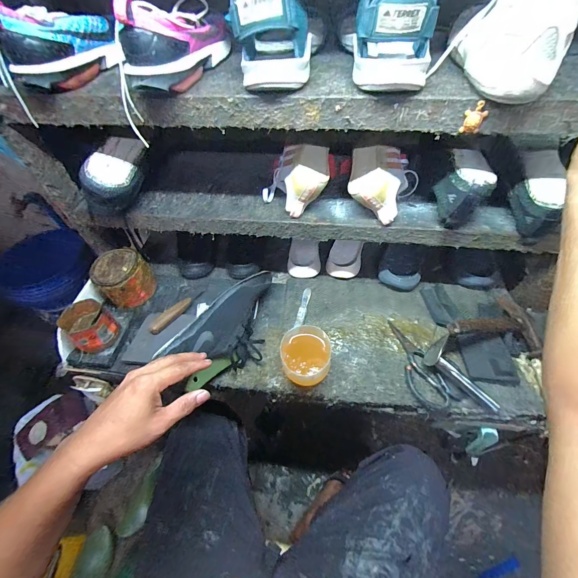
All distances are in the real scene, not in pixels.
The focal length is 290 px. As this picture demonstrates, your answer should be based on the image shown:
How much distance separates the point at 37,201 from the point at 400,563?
145.4 centimetres

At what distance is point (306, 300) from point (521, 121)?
1.448 feet

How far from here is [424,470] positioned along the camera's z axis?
1.792ft

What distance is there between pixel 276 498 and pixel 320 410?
0.994 ft

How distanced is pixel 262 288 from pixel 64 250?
120.0cm

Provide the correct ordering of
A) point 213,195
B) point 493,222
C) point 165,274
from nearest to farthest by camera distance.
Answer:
point 493,222 → point 213,195 → point 165,274

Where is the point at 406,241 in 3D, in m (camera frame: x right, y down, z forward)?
(0.213, -0.086, 0.530)

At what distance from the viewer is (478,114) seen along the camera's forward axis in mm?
354

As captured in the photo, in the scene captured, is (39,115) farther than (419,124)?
Yes

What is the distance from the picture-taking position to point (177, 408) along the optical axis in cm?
35.3

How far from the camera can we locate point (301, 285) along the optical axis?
674 mm

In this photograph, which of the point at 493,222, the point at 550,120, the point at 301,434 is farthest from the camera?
the point at 301,434

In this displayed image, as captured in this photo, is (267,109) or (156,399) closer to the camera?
(156,399)

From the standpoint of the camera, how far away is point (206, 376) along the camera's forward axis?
21.32 inches

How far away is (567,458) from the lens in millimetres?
246

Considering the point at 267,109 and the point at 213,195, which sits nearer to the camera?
the point at 267,109

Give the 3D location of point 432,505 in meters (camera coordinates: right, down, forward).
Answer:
(0.250, 0.377, 0.509)

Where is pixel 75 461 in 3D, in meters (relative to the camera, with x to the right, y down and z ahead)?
(-0.218, 0.176, 0.298)

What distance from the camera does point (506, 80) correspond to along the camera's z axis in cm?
30.9

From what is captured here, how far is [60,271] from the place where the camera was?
52.72 inches

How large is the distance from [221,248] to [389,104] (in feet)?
1.586

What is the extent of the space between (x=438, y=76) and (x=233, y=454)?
2.405 feet

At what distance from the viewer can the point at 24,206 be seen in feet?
3.411
